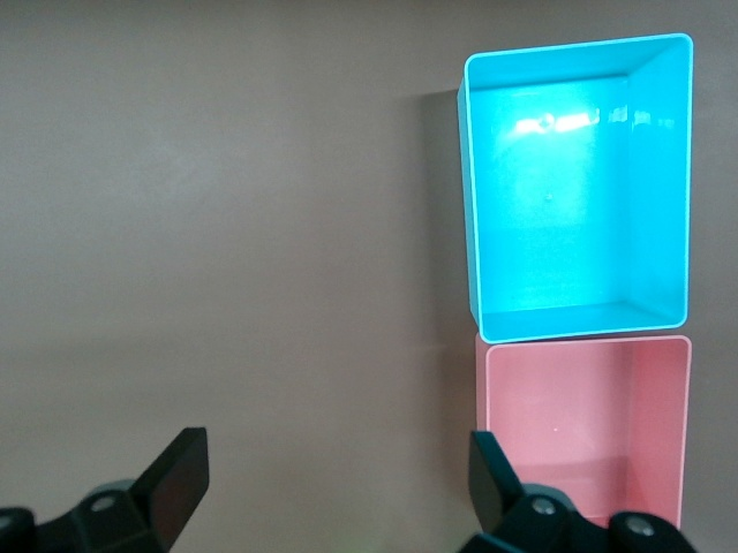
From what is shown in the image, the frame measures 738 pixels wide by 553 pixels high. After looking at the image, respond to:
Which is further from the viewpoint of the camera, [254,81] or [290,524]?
[290,524]

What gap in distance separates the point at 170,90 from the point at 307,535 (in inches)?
26.12

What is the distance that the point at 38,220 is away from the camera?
0.604 m

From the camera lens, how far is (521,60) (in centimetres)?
49.2

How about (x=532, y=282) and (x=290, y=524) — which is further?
(x=290, y=524)

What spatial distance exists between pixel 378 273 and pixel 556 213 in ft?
0.822

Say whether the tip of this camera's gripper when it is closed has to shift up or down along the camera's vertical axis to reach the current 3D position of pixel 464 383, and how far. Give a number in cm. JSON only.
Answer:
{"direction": "down", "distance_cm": 8.9}

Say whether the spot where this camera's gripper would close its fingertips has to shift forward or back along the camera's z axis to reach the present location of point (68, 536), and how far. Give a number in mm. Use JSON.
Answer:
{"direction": "back", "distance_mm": 67}

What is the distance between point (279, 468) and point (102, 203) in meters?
0.450

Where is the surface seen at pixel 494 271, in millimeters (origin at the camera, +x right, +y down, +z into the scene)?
(166, -10, 608)

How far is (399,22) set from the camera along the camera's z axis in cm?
55.8

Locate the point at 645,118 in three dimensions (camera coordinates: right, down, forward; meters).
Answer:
(0.335, -0.197, 0.542)

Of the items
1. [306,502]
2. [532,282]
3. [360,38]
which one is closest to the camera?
[360,38]

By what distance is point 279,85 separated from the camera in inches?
22.53

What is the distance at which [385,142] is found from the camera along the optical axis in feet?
1.908

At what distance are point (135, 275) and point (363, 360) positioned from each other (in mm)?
338

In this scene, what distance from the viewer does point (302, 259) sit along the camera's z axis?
1.993 feet

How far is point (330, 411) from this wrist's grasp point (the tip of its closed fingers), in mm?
498

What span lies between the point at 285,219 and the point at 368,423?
1.025 feet

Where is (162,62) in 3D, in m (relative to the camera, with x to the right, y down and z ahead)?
(-0.270, -0.278, 0.570)

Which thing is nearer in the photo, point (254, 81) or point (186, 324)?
point (254, 81)

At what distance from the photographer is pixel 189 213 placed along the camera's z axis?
1.968ft

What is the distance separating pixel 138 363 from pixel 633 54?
747mm

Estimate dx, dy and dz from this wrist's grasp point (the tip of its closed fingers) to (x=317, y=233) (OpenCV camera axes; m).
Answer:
(-0.062, -0.120, 0.438)

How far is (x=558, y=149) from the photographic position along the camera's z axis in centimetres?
58.1

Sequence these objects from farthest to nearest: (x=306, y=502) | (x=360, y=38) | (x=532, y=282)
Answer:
(x=306, y=502), (x=532, y=282), (x=360, y=38)

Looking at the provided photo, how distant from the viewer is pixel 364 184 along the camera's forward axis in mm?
591
